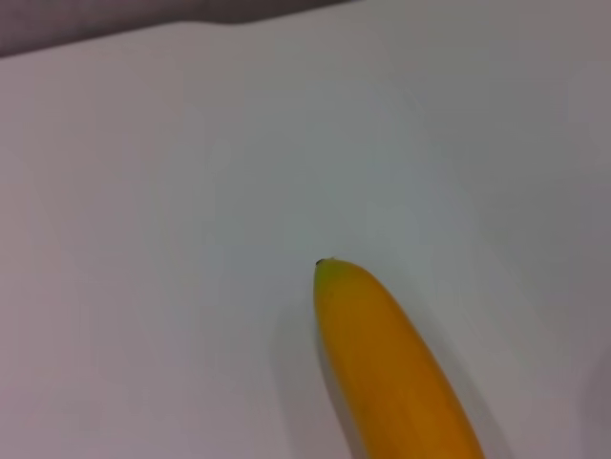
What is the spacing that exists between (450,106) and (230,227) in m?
0.17

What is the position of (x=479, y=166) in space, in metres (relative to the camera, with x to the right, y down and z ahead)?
(0.104, -0.038, 0.336)

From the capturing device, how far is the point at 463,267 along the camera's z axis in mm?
286

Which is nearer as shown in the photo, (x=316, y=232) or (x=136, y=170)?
(x=316, y=232)

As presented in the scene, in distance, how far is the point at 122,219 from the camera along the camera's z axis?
0.33 metres

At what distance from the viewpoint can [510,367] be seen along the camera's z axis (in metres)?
0.25

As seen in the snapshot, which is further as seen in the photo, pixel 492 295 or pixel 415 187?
pixel 415 187

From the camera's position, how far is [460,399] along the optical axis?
9.35 inches

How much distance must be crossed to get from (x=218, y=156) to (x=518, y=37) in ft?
0.77

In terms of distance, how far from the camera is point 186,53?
0.45 m

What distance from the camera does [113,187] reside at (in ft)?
1.16

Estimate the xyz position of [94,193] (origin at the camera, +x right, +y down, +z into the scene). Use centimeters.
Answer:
(-12.2, -2.3, 35.0)

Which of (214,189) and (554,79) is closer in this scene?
(214,189)

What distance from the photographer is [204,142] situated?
37.4 cm

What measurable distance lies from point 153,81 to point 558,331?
31.6 cm

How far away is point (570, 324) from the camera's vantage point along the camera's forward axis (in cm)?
25.8

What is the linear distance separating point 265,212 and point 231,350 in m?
0.09

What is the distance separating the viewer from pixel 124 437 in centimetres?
24.2

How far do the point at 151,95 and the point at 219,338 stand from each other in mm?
217

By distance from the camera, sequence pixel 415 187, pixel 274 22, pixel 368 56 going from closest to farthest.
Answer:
pixel 415 187 < pixel 368 56 < pixel 274 22

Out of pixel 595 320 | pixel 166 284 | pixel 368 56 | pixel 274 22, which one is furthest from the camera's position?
pixel 274 22

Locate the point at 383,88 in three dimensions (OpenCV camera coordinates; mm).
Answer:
(57, -98, 396)

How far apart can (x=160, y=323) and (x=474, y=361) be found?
0.475ft
